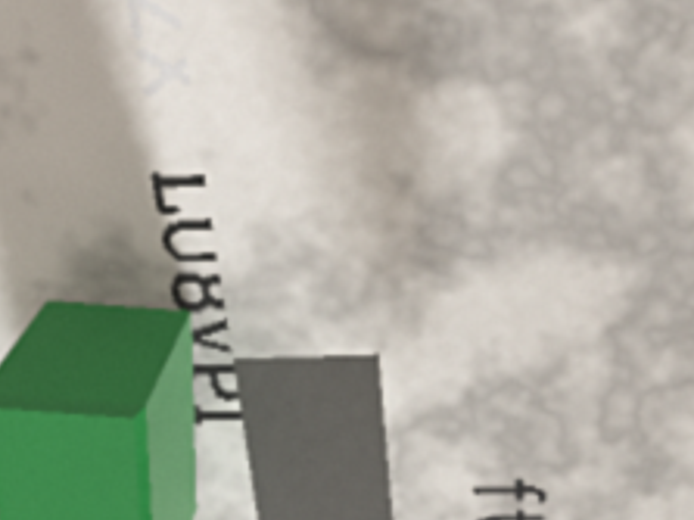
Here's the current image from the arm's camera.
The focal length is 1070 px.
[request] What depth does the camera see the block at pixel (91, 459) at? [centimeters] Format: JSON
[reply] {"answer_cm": 13.3}
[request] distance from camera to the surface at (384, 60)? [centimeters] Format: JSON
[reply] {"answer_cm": 13.4}
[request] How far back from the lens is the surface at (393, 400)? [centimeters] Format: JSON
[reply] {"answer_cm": 15.5}
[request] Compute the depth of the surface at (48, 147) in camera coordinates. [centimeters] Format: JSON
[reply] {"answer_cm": 14.3}
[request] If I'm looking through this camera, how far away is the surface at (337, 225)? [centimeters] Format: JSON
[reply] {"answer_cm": 14.4}
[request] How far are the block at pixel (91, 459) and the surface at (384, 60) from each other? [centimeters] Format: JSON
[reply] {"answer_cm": 6.0}
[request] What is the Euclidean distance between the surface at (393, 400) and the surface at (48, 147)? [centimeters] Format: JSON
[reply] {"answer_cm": 5.9}
